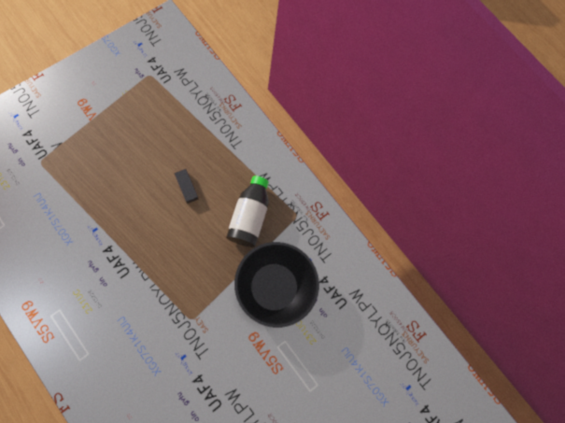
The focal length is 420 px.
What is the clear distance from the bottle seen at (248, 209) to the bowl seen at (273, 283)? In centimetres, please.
0.9
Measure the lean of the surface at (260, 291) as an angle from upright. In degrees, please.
90
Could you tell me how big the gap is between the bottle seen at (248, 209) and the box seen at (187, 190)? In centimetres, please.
7.0
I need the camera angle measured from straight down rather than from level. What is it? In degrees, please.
17
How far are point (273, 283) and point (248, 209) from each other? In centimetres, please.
13.3
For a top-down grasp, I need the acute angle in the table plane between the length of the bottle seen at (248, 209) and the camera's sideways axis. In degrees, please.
74
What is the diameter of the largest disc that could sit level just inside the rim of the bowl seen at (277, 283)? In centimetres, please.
12.6
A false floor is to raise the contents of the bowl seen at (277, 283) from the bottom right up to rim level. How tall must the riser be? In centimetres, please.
5.1
